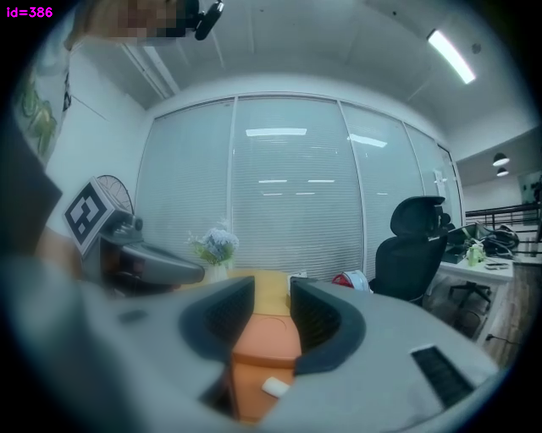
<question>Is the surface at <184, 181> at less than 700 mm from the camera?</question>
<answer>no</answer>
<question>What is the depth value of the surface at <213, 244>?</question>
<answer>around 322 mm</answer>
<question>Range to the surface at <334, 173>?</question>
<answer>around 987 mm</answer>
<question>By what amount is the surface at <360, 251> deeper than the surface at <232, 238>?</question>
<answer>around 593 mm</answer>
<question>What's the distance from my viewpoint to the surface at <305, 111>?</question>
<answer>around 1051 mm</answer>
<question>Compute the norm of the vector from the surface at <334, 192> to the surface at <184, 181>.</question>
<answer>around 1281 mm</answer>
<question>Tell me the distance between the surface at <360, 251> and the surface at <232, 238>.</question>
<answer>around 1081 mm</answer>
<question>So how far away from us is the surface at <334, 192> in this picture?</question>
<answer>around 972 mm</answer>
